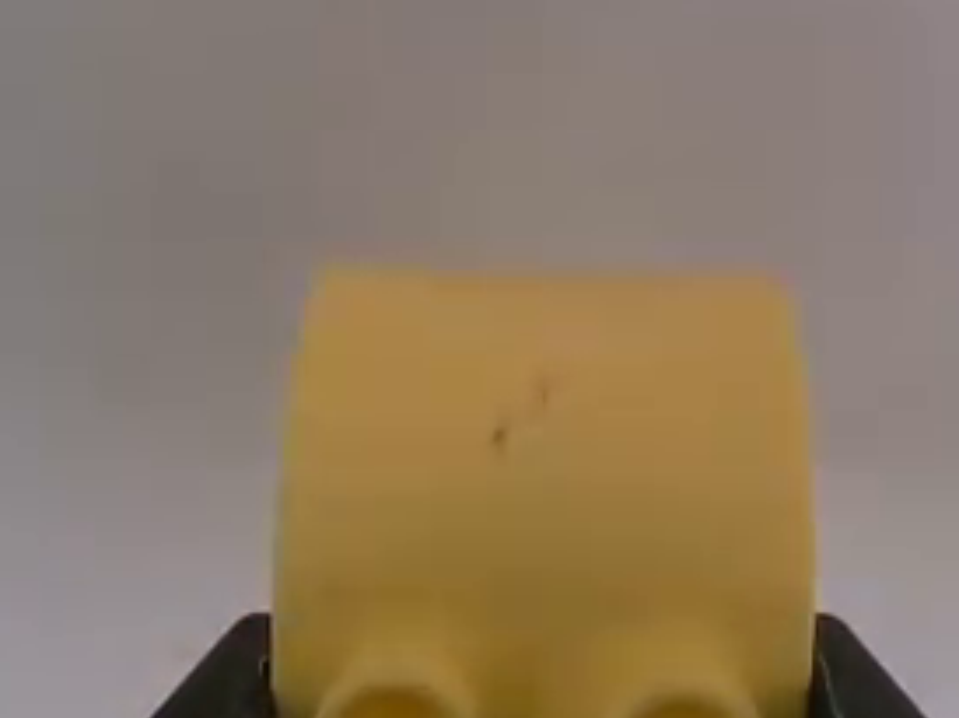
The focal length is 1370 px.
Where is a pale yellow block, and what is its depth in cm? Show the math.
Position in the image: (544, 520)
Endpoints: (274, 649), (810, 649)
Apparent span = 810 − 274 = 536 px
Physical span ≈ 3.2 cm
Depth = focal length × physical span ÷ apparent span = 1370 × 3.2 ÷ 536 = 8.2 cm
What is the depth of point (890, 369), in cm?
13.4
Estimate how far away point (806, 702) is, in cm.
8.0
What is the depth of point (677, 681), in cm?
7.9
